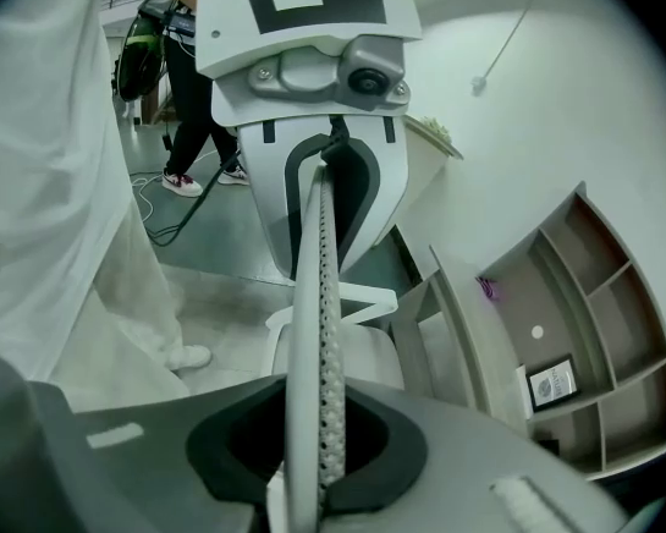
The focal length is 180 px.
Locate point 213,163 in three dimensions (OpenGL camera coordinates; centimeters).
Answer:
(-86.1, 79.3, -111.8)

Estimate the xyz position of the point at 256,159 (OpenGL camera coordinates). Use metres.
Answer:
(-0.039, 0.057, -0.085)

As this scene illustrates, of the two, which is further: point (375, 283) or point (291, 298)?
point (375, 283)

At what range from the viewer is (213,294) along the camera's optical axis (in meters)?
0.77

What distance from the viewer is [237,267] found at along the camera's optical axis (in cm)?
73.1

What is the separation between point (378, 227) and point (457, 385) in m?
1.04

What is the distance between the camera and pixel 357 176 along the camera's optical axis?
114mm

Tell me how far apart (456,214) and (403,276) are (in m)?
0.52

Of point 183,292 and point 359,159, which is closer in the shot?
point 359,159

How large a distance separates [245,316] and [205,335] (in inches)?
8.57

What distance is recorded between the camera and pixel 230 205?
3.015ft

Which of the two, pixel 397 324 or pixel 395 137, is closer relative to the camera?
pixel 395 137

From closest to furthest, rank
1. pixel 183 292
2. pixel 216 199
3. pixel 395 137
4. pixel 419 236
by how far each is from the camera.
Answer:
pixel 395 137 → pixel 183 292 → pixel 216 199 → pixel 419 236

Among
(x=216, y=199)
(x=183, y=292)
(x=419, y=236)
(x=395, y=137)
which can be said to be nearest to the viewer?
(x=395, y=137)

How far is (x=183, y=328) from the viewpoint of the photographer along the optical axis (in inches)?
26.82

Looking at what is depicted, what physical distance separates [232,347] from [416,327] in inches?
38.22

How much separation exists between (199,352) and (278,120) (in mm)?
899

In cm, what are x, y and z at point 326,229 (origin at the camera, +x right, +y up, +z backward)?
(-0.4, 2.3, -11.4)

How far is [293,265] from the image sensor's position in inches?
4.52

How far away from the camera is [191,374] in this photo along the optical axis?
1.909 ft

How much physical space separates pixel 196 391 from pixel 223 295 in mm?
462

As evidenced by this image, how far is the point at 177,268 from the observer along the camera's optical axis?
0.61 meters

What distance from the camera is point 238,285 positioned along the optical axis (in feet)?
2.42
